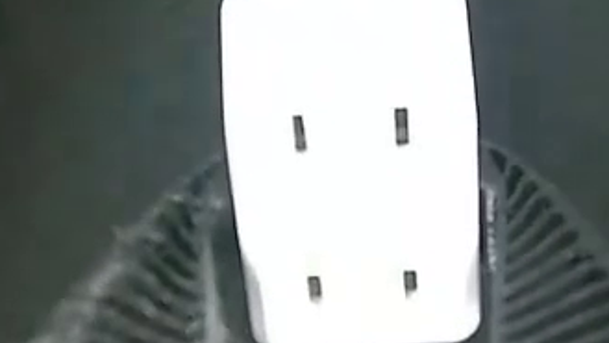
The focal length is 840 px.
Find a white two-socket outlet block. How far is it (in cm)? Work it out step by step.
Location: (350, 97)
Edges: (224, 130), (477, 114)
Span in the image = √((477 - 224)² + (130 - 114)²) = 254 px
Physical span ≈ 3.4 cm
Distance from the camera = focal length · physical span / span in the image = 840 · 3.4 / 254 = 11.2 cm
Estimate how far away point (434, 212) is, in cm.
11.6
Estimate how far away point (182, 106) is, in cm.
18.2
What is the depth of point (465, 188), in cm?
11.6
